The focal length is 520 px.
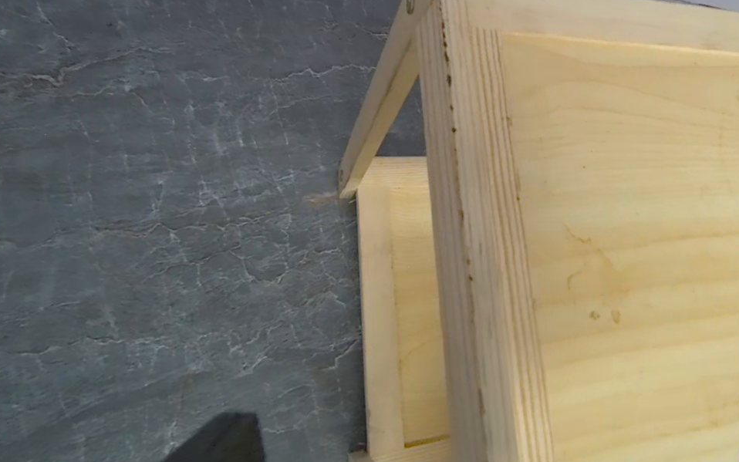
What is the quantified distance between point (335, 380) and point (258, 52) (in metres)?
0.206

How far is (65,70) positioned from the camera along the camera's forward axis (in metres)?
0.351

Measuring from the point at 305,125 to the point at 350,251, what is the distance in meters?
0.085

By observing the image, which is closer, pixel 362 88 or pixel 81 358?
pixel 81 358

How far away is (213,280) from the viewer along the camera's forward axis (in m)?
0.342

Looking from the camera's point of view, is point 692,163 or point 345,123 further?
point 345,123

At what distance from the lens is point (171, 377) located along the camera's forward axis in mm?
332

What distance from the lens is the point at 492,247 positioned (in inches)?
5.40

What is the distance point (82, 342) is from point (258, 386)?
91 millimetres

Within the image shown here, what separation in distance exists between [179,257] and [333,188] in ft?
0.309

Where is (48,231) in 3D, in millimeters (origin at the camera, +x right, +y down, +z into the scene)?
(-168, -4, 336)

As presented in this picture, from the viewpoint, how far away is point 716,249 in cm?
15.8

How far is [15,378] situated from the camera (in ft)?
1.062

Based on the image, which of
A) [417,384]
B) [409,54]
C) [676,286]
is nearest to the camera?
[676,286]

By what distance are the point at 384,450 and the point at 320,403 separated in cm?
4.7

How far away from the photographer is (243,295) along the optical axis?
0.343 m

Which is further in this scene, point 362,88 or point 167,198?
point 362,88

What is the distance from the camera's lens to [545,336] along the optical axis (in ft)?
0.474

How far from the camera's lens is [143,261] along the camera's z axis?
0.339 m

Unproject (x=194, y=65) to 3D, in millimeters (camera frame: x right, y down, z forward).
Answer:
(-109, -102, 361)

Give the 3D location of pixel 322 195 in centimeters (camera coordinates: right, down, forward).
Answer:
(-2.8, -2.4, 35.8)

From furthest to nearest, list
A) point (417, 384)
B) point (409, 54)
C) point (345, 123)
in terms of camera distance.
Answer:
point (345, 123)
point (417, 384)
point (409, 54)

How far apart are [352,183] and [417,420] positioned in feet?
0.444
